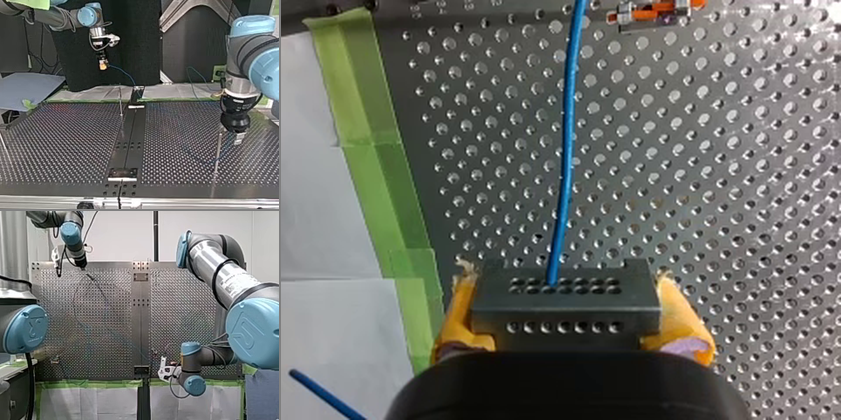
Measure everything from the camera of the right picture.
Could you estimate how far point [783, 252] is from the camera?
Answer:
16.7 inches.
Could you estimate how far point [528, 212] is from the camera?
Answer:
17.0 inches.
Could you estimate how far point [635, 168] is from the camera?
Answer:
16.2 inches.
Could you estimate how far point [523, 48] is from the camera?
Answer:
15.3 inches.
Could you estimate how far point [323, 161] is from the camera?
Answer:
17.1 inches.
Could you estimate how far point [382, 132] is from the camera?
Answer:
16.5 inches.
